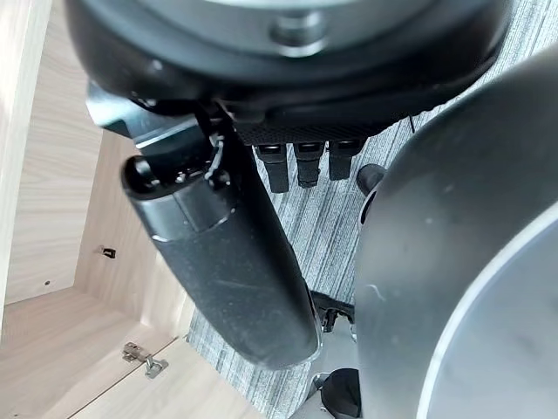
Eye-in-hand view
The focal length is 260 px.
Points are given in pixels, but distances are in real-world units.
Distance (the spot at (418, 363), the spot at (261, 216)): 56 millimeters
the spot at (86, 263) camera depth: 619 millimeters
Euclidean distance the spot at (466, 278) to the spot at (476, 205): 17 millimeters
